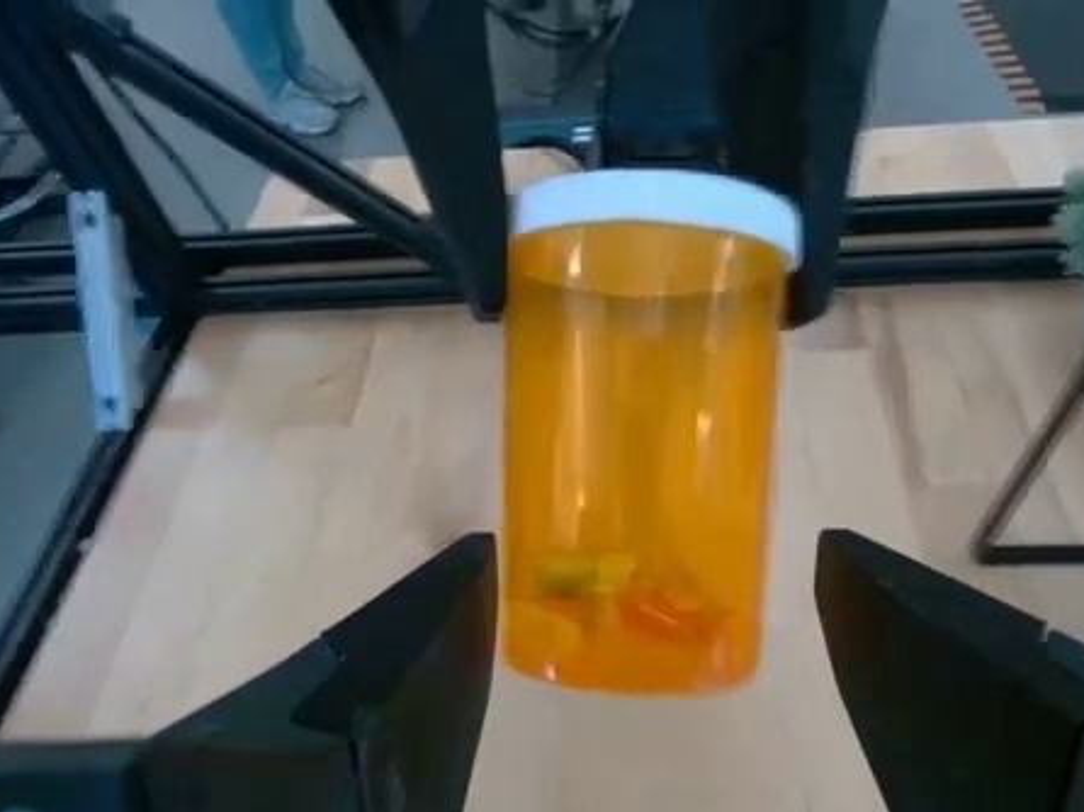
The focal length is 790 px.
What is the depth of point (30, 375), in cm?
172.0
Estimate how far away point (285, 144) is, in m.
0.470
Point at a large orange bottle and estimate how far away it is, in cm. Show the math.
Location: (652, 251)
Edges: (624, 692), (660, 171)
Size in pixels = √((660 − 624)² + (692 − 171)²) = 522 px
Real size ≈ 6.7 cm
Depth = focal length × real size ÷ size in pixels = 790 × 6.7 ÷ 522 = 10.1 cm
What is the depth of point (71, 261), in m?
0.594
